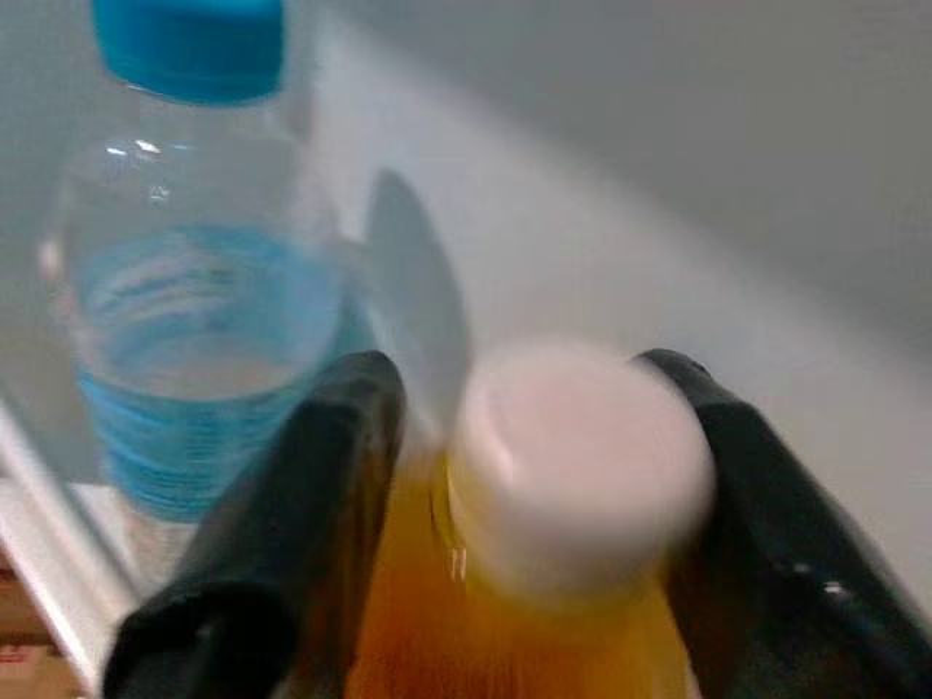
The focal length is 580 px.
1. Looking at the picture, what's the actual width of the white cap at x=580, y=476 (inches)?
1.2
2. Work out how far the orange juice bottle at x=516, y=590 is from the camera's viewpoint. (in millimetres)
68
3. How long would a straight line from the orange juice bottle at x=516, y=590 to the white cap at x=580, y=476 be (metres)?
0.017
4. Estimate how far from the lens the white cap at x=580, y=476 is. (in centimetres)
6.3
